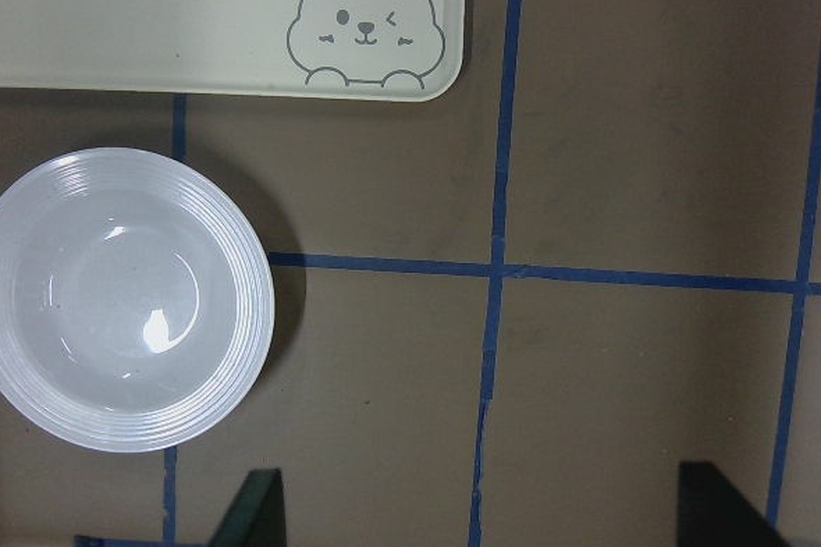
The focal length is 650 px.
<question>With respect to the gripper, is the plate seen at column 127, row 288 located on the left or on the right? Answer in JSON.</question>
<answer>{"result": "left"}</answer>
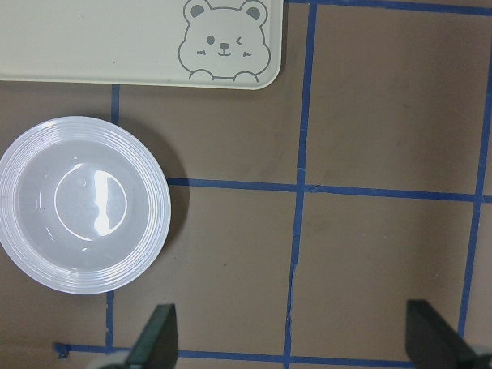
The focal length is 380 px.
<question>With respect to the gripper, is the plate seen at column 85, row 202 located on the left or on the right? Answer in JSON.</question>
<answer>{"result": "left"}</answer>
